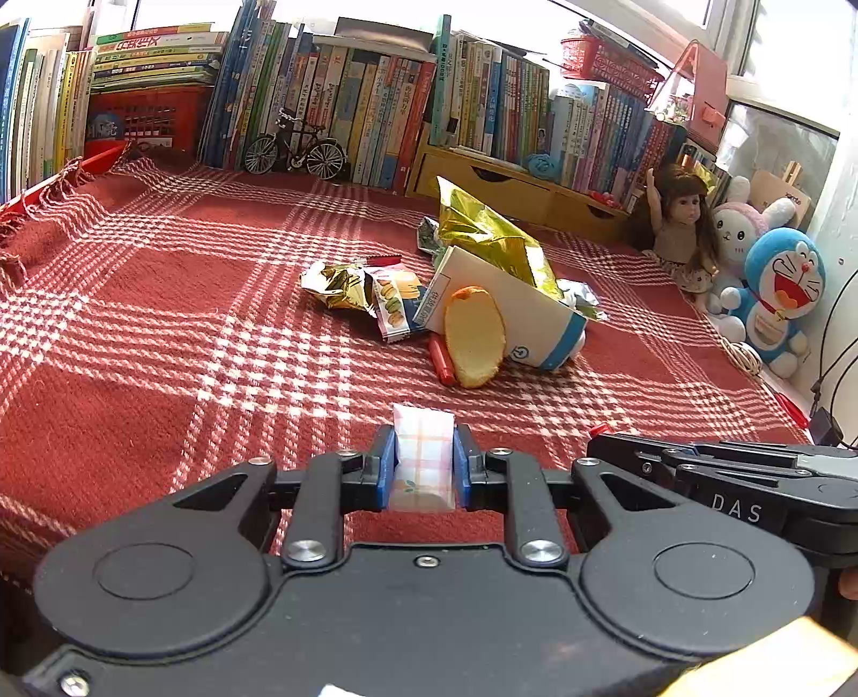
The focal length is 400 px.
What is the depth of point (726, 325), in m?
0.526
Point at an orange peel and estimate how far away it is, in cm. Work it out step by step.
Position in the image: (475, 335)
Endpoints: (463, 288), (486, 382)
Size in the image = sqrt((486 - 463)**2 + (382 - 288)**2) = 97 px
Real size ~ 6.5 cm
Distance from the camera = focal length * real size / size in the image = 400 * 6.5 / 97 = 26.8 cm
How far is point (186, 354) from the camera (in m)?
0.207
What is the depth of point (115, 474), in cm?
13.4
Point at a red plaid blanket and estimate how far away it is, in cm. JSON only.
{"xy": [161, 322], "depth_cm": 22.3}
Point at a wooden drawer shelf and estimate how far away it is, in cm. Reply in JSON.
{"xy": [510, 188], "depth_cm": 65.5}
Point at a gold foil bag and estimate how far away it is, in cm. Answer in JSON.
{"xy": [488, 236], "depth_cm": 28.6}
